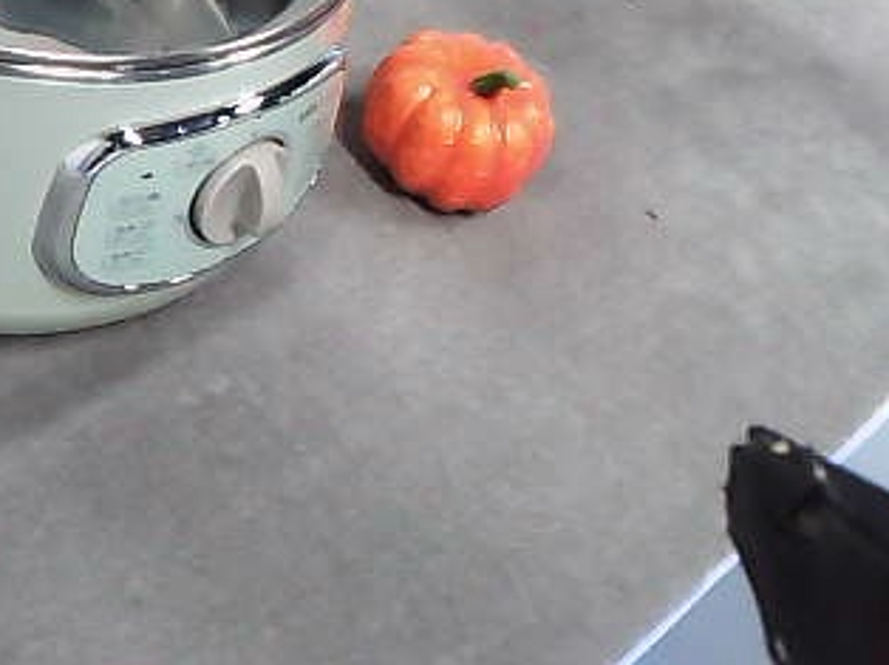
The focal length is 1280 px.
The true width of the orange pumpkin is 0.079 m.
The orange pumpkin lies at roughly 0.538 m from the camera.
